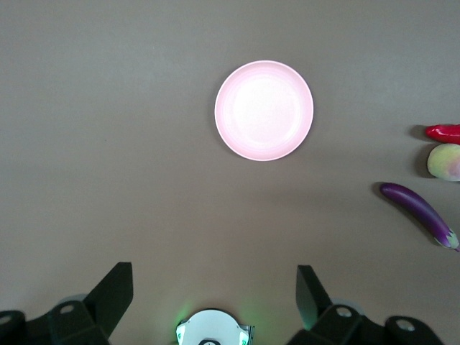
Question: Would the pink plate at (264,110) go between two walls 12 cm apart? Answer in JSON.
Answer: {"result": false}

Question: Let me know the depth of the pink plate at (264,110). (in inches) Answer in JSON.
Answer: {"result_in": 22.6}

